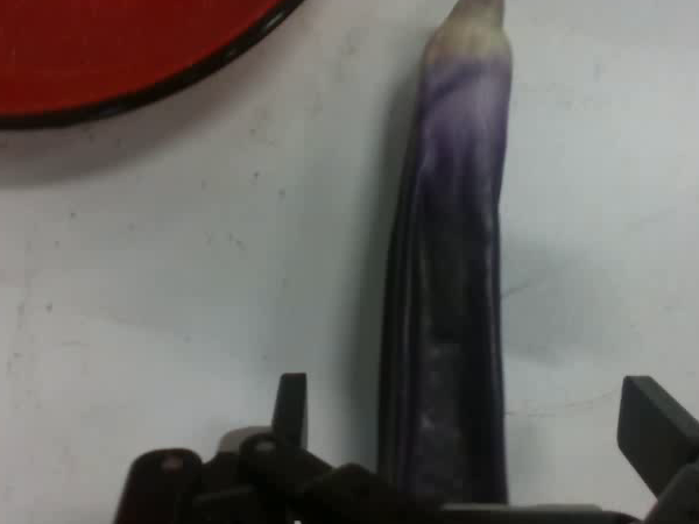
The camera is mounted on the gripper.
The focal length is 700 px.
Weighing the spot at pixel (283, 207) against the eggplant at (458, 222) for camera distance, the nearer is the eggplant at (458, 222).
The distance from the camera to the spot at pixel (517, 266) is 23.6cm.
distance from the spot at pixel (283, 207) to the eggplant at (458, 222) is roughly 6.3cm
